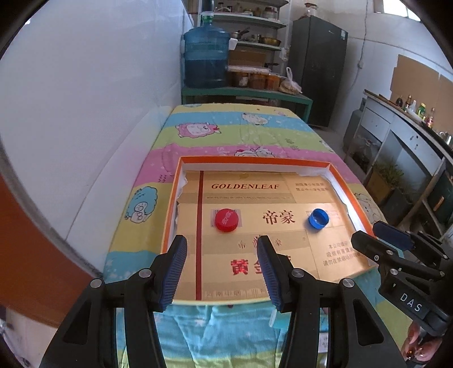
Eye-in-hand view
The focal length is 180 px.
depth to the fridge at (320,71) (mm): 1410
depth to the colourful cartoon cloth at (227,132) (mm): 442
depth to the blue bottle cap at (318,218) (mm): 237
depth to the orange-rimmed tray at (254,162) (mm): 307
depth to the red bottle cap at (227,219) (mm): 220
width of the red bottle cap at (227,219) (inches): 1.2
